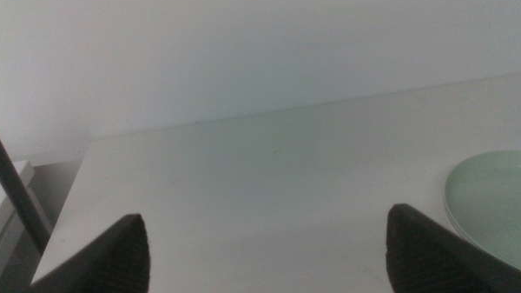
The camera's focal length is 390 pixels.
> How much space is there between your fingertips and the thin dark pole at (11, 189)? Use centimetres. Leave out the unit.
38.5
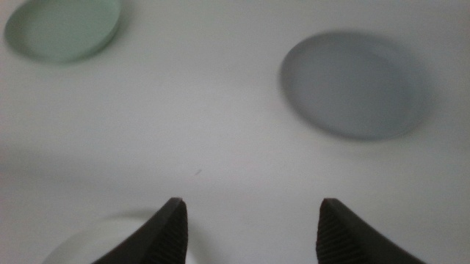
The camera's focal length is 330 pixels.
> How much space is there between your fingertips and the white bowl at (111, 238)? Use centimetres. Leave out the unit.
30.1
